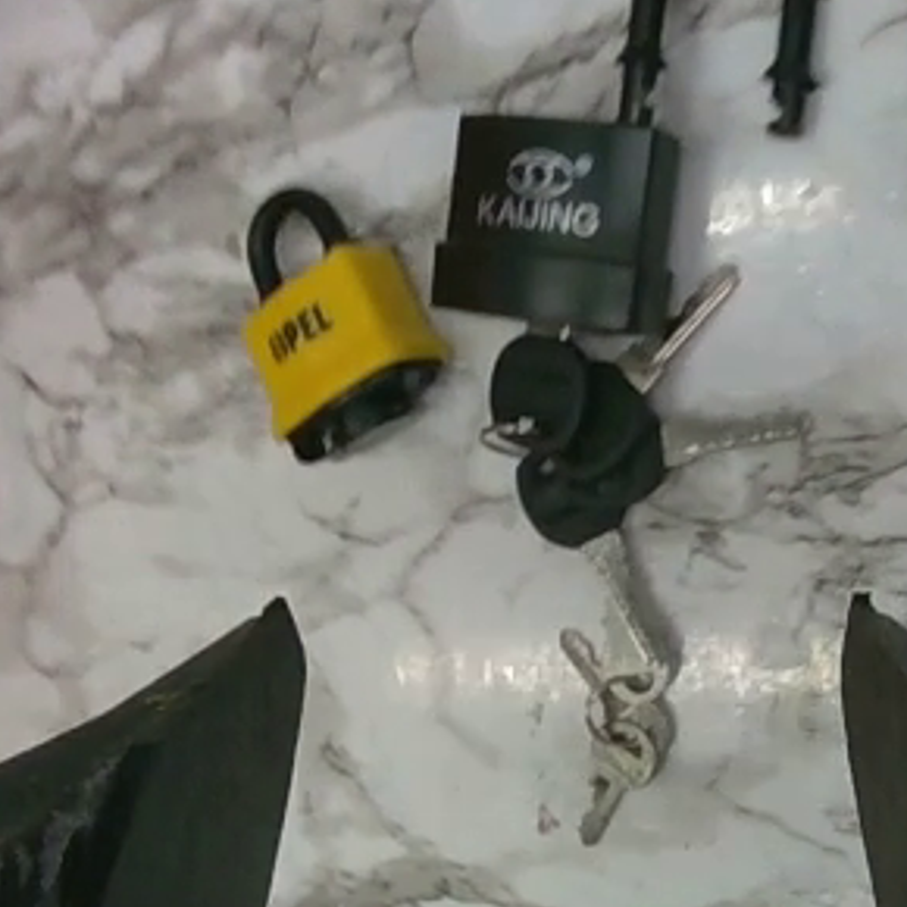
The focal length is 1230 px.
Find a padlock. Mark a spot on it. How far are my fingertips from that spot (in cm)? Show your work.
Where the fingertips would meet: pixel (567, 647), depth ~ 14.9 cm
Padlock: pixel (342, 339), depth ~ 30.5 cm
Ahead = object depth - fingertip depth = 30.5 - 14.9 = 15.6 cm
Right of the fingertips ~ -6.2 cm
Down from the fingertips ~ -5.6 cm
Distance = sqrt(ahead**2 + right**2 + down**2) = sqrt(15.6**2 + (-6.2)**2 + (-5.6)**2) = 17.7 cm
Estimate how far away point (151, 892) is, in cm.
10.1
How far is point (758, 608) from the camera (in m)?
0.307
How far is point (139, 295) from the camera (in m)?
0.362
